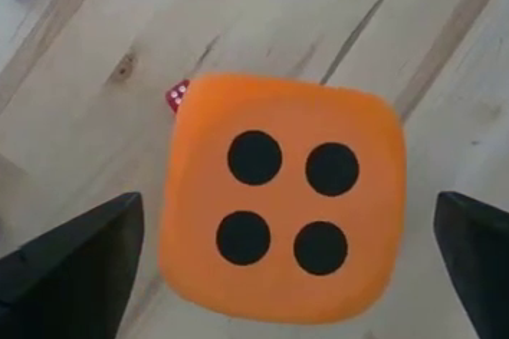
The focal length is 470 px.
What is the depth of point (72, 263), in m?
0.073
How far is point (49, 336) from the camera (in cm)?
6.7
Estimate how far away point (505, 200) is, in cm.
23.0
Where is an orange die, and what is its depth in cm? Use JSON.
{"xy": [281, 196], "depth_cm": 14.7}
